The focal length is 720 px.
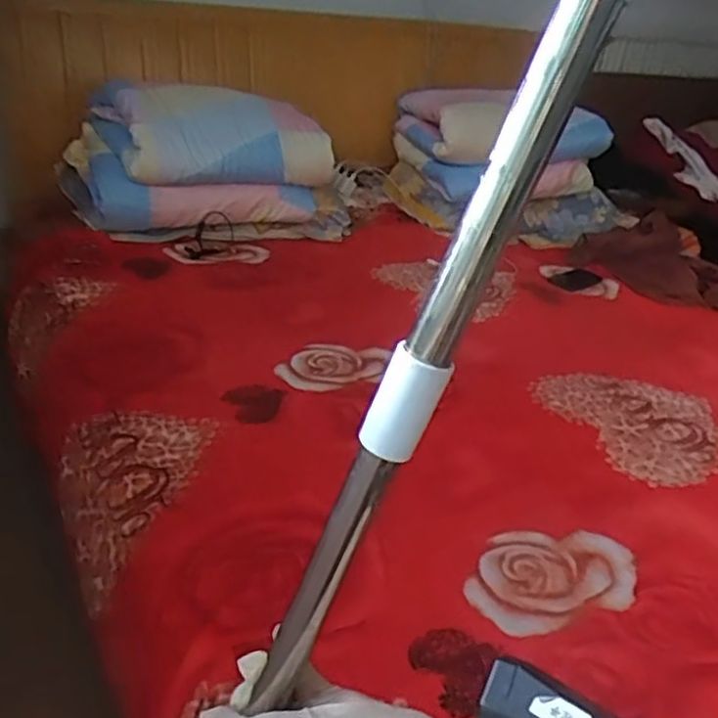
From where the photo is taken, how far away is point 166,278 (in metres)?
1.465

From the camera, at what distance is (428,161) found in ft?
6.408

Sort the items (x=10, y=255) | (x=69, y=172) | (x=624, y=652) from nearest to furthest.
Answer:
(x=624, y=652), (x=10, y=255), (x=69, y=172)

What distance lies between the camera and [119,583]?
82.5 cm

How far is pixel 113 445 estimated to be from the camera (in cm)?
101.4

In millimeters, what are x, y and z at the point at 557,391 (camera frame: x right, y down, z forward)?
(334, 55, 1218)

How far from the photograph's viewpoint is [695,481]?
1054mm

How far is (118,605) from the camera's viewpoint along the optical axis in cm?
79.7

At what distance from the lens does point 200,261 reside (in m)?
1.555

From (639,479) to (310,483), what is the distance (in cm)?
47.6

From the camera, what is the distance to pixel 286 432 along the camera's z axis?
1.074m

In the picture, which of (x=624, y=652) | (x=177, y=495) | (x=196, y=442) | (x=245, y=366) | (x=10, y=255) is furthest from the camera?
(x=10, y=255)

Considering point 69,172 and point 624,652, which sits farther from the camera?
point 69,172

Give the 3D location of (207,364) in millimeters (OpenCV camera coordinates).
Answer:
(-248, 9, 1186)

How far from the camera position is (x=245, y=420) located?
1.104 m

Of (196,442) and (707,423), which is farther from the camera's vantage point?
(707,423)

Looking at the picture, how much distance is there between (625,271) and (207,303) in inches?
38.19

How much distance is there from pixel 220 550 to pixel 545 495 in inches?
17.26

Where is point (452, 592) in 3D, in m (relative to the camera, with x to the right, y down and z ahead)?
(0.106, 0.265, 0.821)

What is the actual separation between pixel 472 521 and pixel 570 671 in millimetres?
227

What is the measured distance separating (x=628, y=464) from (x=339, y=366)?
0.486 meters

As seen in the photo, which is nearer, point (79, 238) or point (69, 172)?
point (79, 238)

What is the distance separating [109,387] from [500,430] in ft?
1.970
